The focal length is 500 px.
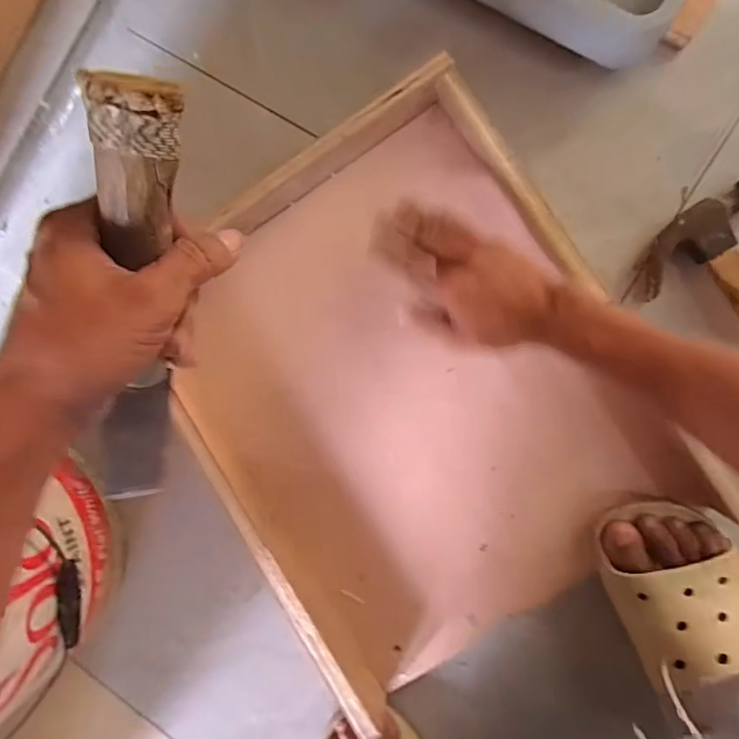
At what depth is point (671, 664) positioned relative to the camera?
417 mm

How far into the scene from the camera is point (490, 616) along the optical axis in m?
0.48

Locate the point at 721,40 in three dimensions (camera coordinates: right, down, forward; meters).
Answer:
(0.319, -0.299, 0.432)

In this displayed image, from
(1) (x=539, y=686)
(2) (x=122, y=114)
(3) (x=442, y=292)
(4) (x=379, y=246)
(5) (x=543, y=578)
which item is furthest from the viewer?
(1) (x=539, y=686)

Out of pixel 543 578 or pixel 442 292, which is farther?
pixel 543 578

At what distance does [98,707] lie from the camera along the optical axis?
1.841 ft

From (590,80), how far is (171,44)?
16.46 inches

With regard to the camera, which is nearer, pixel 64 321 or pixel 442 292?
pixel 64 321

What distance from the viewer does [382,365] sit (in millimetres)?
496

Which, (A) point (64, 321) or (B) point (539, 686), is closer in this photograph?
(A) point (64, 321)

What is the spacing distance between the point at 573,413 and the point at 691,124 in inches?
11.31

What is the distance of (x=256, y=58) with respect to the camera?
0.48 m

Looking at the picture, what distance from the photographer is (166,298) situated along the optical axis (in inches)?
8.68

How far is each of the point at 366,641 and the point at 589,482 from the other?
25.5 centimetres

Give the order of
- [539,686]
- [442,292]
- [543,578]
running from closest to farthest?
[442,292], [543,578], [539,686]

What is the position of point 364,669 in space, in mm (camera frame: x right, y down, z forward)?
(-5, 277, 498)

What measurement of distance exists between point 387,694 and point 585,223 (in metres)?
0.47

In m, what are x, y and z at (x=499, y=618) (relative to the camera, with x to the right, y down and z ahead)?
(0.120, 0.227, 0.487)

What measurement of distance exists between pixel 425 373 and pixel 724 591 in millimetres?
293

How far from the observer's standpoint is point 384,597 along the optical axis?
1.636 ft

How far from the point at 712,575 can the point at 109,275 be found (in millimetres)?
483

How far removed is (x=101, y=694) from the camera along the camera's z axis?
0.56 metres

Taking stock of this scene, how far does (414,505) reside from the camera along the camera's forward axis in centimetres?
48.8
